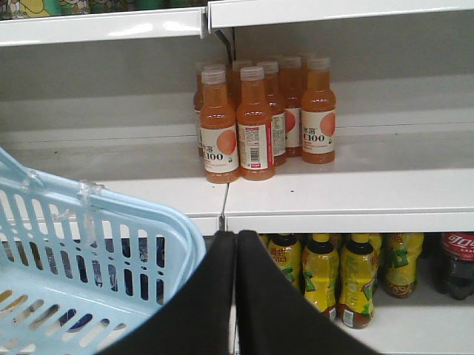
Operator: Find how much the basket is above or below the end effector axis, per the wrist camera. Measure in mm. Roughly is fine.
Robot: The up/down offset of the basket from the tool axis, in the gripper's frame, is 148 mm down.
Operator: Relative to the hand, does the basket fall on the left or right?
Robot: Measured against the claw, the basket lies left.
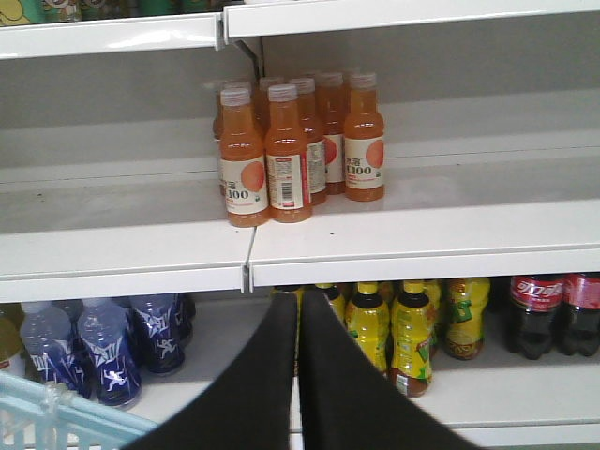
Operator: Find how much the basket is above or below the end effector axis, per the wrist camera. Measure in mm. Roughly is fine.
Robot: The up/down offset of the basket from the tool axis, in the gripper's frame, is 164 mm down.
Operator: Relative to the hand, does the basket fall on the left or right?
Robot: Measured against the claw, the basket lies left.
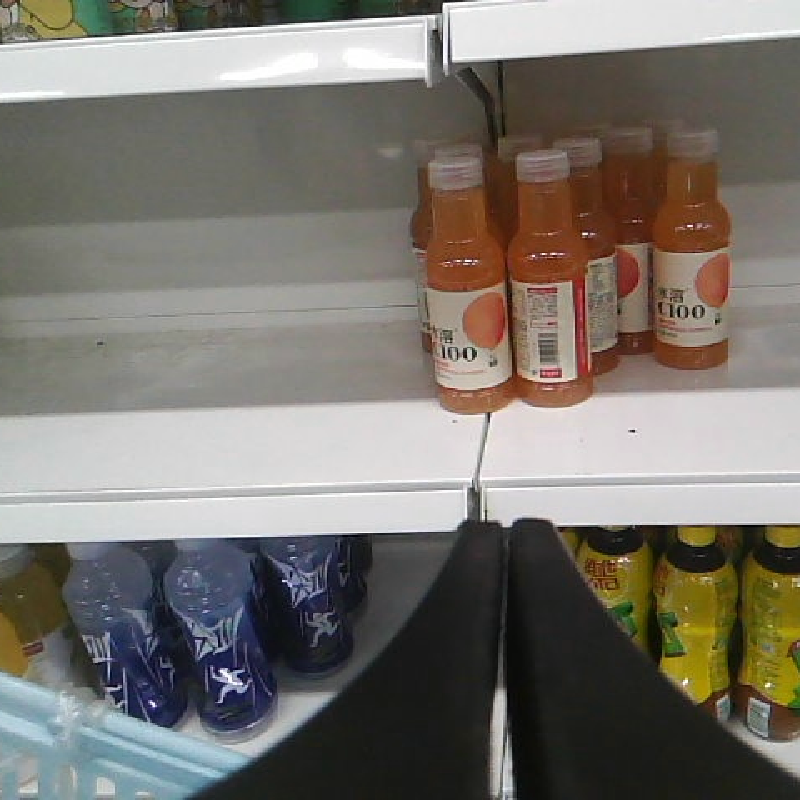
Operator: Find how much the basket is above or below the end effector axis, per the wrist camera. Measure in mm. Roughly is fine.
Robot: The up/down offset of the basket from the tool axis, in the gripper's frame, is 171 mm down.
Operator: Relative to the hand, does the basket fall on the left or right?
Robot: Measured against the claw, the basket lies left.
